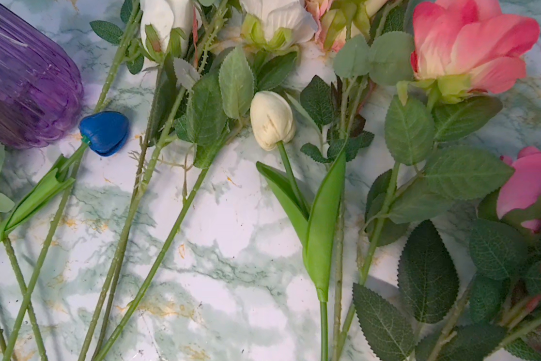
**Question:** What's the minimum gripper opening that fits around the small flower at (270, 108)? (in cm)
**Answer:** ~3.4 centimetres

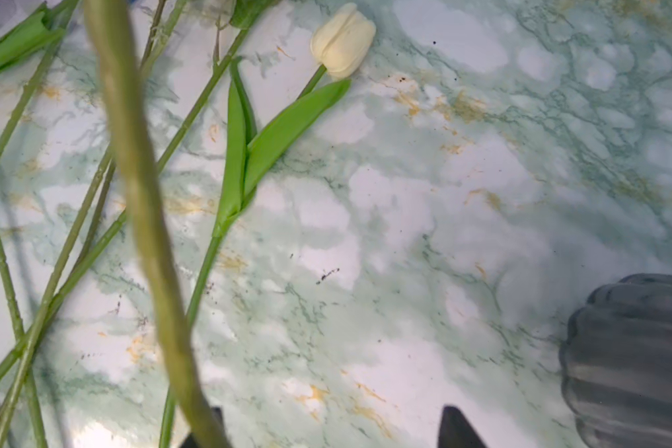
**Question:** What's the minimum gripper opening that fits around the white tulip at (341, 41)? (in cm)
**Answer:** ~4.1 centimetres

